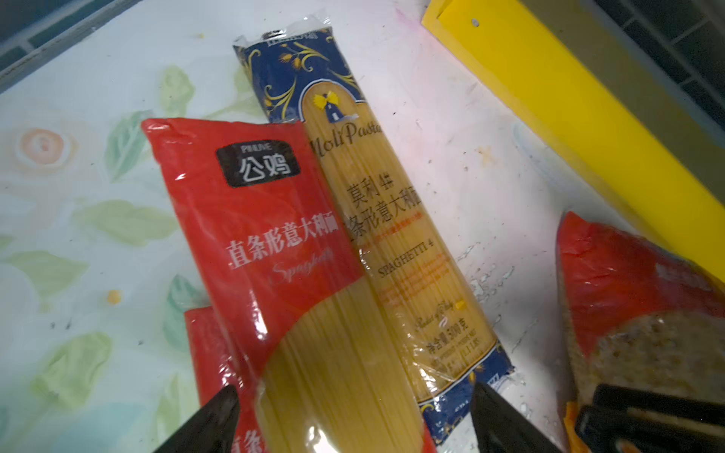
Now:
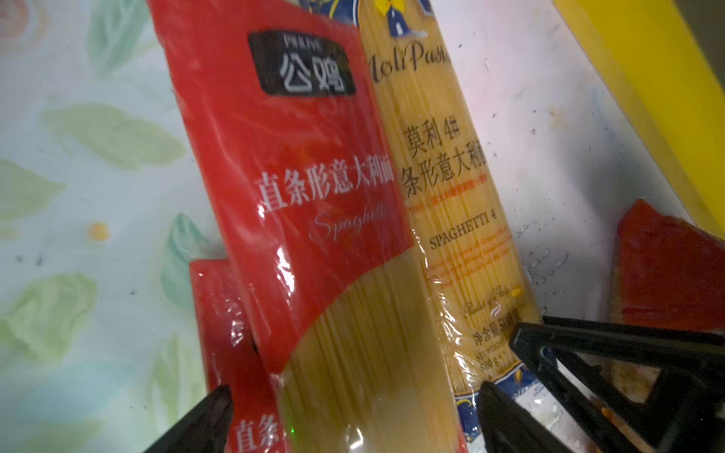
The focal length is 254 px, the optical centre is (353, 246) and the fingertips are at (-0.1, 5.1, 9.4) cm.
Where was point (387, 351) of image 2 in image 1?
[341, 364]
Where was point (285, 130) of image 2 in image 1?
[246, 208]
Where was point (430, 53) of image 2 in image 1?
[362, 129]
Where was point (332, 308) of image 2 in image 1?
[292, 333]
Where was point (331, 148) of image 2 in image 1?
[283, 215]
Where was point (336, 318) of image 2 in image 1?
[296, 340]
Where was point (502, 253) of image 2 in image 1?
[442, 273]
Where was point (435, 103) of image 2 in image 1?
[370, 164]
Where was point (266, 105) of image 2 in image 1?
[231, 194]
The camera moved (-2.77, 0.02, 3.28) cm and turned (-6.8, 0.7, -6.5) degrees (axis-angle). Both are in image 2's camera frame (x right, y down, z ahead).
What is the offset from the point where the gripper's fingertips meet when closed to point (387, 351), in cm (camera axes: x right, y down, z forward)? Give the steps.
Match in image 1: (341, 364)
Lens distortion: small
Corrected for the turn = (341, 364) rotated by (6.8, -0.7, 6.5) degrees = (327, 327)
Shift in x = 327 - 387 = -60 px
Pixels from centre = 327 - 353 = -26 px
Depth = (focal length * move right - pixels from centre * move ahead) / shift = (254 * (-2.77) - (-26) * 3.28) / (-60) = (-703.58 - (-85.28)) / (-60) = -618.3 / (-60) = 10.3 cm
Right of the camera: about 1.4 cm
Down from the camera: about 3.9 cm
From the fingertips = (right, down, depth) - fingertips = (1.4, 3.9, 10.3) - (-0.1, 5.1, 9.4) = (1.5, -1.2, 0.9) cm
Is that point where the fingertips would close? maybe
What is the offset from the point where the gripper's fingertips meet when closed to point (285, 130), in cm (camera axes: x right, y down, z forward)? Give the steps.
Match in image 1: (246, 208)
Lens distortion: small
Corrected for the turn = (246, 208) rotated by (6.8, -0.7, 6.5) degrees = (246, 164)
Shift in x = 246 - 285 = -39 px
Pixels from centre = 246 - 353 = -107 px
Depth = (focal length * move right - pixels from centre * move ahead) / shift = (254 * (-2.77) - (-107) * 3.28) / (-39) = (-703.58 - (-350.96)) / (-39) = -352.62 / (-39) = 9.0 cm
Right of the camera: about -2.4 cm
Down from the camera: about -3.9 cm
From the fingertips = (right, down, depth) - fingertips = (-2.4, -3.9, 9.0) - (-0.1, 5.1, 9.4) = (-2.3, -9.0, -0.4) cm
Is that point where the fingertips would close? no
